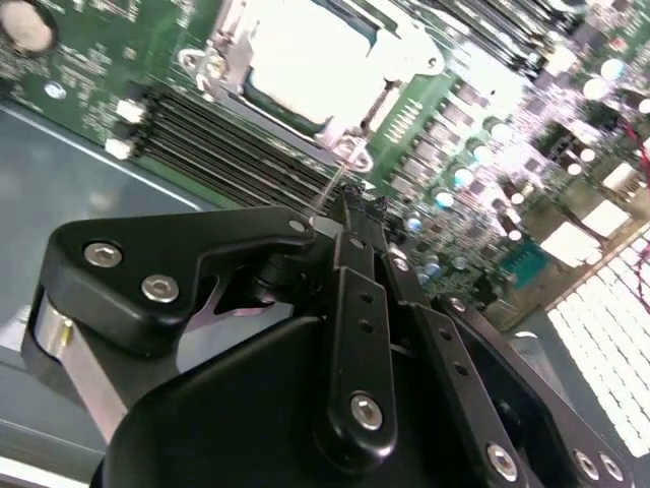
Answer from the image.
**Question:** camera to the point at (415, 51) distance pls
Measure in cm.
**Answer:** I'd estimate 17.3 centimetres.

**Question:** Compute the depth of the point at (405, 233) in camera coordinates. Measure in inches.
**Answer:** Approximately 8.3 inches.

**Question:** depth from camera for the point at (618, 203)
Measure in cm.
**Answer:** The depth is 18.5 centimetres.

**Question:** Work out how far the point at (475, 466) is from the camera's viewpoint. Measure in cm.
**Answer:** I'd say 6.2 centimetres.

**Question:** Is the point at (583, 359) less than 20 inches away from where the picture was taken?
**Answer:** Yes

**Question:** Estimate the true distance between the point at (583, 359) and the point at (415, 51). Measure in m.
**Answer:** It comes to 0.154 metres.

